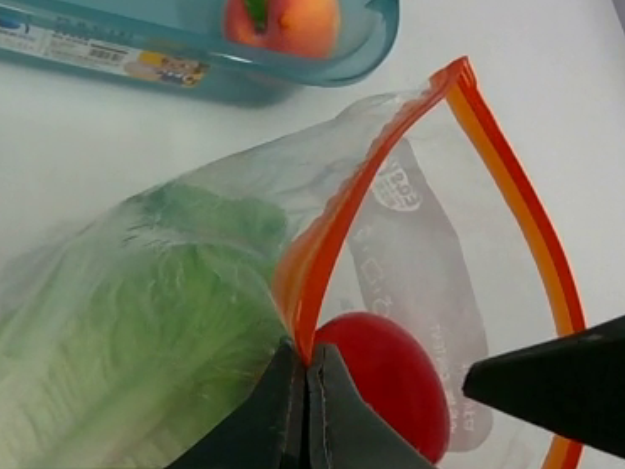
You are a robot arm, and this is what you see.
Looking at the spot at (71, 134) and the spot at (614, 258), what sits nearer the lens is the spot at (71, 134).
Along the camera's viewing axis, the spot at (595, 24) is 70.4 cm out.
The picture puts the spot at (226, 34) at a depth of 42.2 cm.
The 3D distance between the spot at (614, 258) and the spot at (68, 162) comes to 45.6 cm.
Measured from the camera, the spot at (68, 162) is 37.6 cm away.
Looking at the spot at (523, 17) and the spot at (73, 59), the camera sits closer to the spot at (73, 59).
